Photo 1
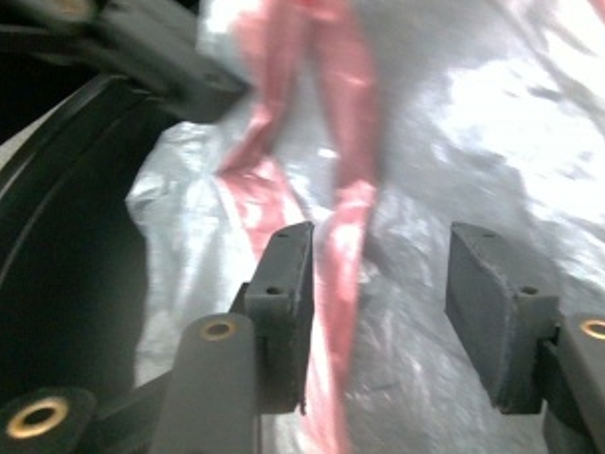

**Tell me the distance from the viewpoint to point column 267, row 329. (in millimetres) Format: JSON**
{"answer_mm": 74}

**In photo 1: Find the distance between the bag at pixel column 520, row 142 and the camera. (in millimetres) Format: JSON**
{"answer_mm": 140}

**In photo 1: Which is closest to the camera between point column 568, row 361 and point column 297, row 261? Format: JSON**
{"answer": "point column 568, row 361"}

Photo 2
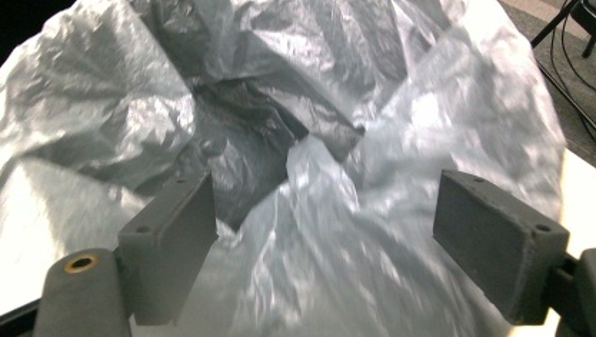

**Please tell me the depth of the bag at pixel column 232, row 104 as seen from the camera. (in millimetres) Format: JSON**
{"answer_mm": 276}

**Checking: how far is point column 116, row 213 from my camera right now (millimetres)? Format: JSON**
{"answer_mm": 162}

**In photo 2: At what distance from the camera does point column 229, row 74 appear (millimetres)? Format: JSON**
{"answer_mm": 225}

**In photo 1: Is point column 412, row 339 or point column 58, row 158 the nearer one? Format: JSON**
{"answer": "point column 412, row 339"}

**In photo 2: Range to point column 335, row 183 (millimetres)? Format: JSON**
{"answer_mm": 162}

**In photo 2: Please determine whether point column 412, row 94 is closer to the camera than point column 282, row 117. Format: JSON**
{"answer": true}

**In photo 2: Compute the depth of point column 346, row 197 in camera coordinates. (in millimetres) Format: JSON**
{"answer_mm": 157}

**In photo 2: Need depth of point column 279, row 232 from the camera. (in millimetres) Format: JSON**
{"answer_mm": 171}

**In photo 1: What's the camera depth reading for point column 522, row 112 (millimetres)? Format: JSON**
{"answer_mm": 142}

